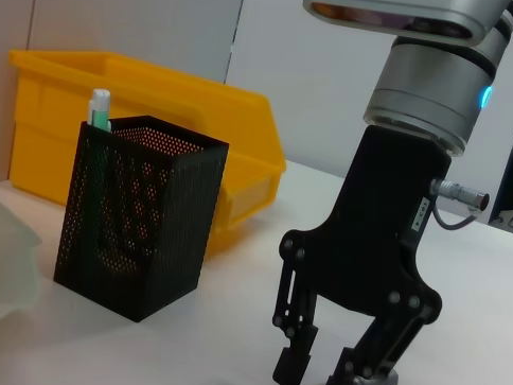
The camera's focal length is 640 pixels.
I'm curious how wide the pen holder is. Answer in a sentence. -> A gripper closing on the pen holder needs an opening of about 10 cm.
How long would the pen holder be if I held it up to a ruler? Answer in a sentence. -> Taking its longest dimension, the pen holder measures about 14 cm.
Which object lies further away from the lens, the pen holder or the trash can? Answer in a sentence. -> Comparing the pen holder with the trash can, the object at greater depth is the trash can.
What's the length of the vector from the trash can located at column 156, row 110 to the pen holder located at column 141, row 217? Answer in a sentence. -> Going straight from the trash can to the pen holder covers 13 cm.
